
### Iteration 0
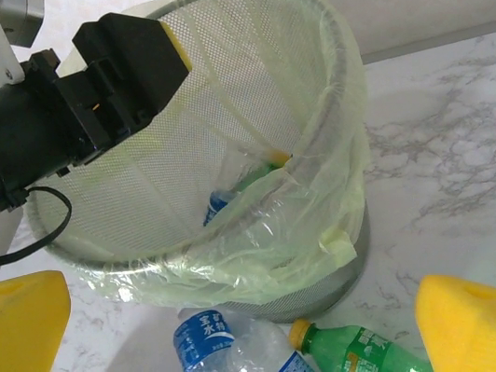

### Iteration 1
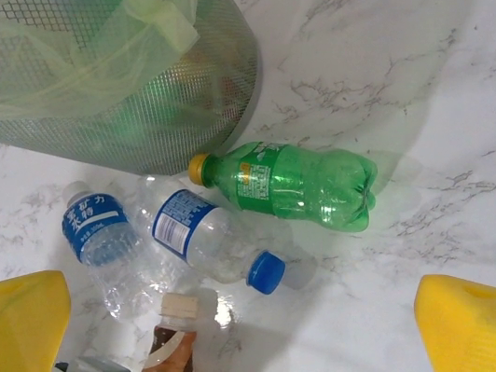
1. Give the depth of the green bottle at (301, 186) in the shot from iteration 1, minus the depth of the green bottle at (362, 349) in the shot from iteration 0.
-0.05 meters
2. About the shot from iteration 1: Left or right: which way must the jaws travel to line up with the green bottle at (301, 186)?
Right
